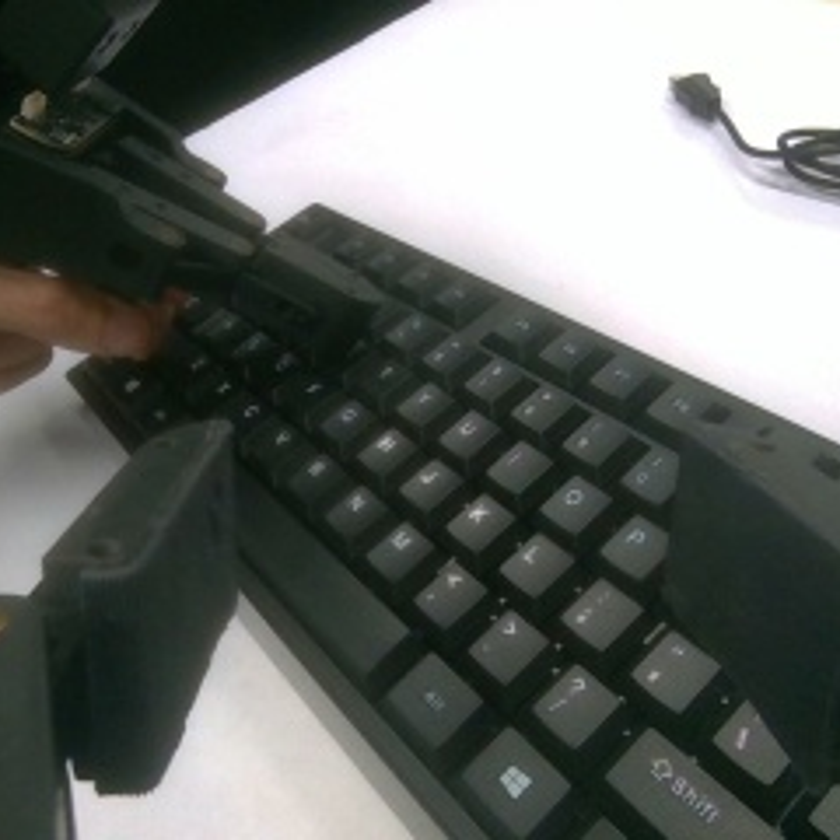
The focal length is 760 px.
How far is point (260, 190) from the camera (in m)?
0.392
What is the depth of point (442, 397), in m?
0.222
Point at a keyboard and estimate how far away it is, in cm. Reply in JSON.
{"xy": [460, 488], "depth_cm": 20.0}
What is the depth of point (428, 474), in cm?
20.5
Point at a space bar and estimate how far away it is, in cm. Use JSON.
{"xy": [351, 621], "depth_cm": 18.2}
